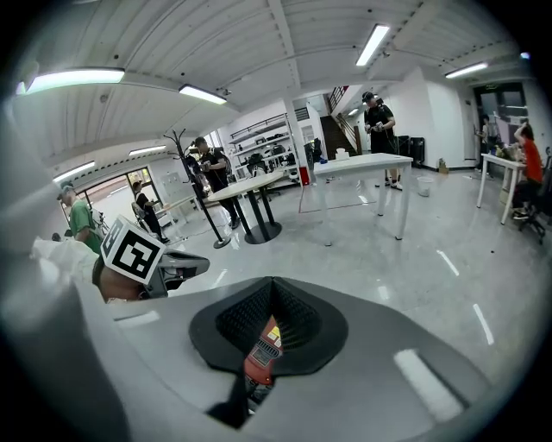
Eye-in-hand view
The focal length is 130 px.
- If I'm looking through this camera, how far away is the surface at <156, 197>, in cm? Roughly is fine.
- Roughly 416 cm from the viewpoint.
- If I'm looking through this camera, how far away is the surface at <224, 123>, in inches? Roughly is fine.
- Somewhere near 140 in.
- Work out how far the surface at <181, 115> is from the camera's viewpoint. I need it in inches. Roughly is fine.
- 89 in from the camera.
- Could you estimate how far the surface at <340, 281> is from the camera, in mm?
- Estimated at 831 mm.
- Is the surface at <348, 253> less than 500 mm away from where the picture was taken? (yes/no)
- No
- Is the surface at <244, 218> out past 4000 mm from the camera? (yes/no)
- No
